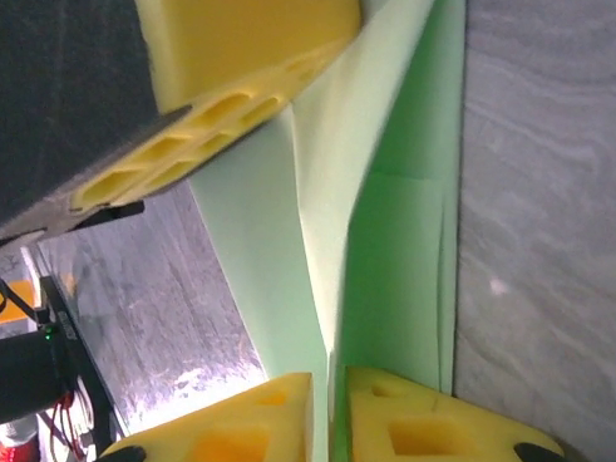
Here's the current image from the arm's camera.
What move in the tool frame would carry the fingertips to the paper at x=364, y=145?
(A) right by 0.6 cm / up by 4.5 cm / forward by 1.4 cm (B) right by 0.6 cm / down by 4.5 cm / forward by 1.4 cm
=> A
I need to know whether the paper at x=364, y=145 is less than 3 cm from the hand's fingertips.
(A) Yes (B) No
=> B
